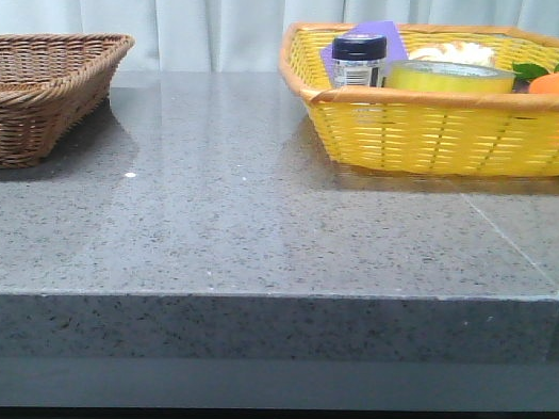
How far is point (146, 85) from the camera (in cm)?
84.9
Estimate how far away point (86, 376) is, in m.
0.297
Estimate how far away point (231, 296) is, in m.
0.252
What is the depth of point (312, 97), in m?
0.329
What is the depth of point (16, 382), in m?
0.299
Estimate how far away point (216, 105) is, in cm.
89.1
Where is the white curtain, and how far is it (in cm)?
(173, 18), 80.0 cm
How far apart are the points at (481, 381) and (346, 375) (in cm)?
7.6
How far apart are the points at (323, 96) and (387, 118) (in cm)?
4.7
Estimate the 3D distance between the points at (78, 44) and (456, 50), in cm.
45.0
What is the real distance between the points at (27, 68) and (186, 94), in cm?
26.8
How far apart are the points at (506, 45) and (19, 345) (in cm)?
65.7
